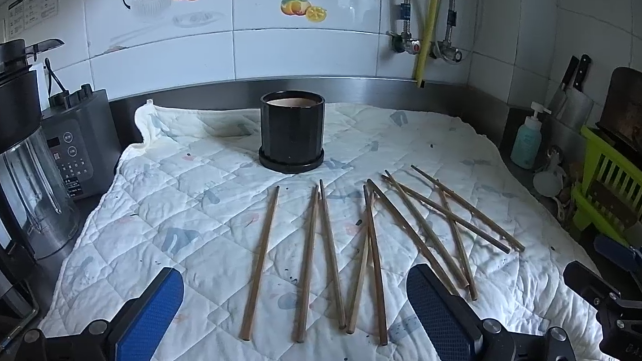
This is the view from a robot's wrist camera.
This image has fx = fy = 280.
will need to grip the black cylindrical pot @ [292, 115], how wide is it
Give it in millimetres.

around 99 mm

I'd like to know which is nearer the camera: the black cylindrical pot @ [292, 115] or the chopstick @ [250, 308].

the chopstick

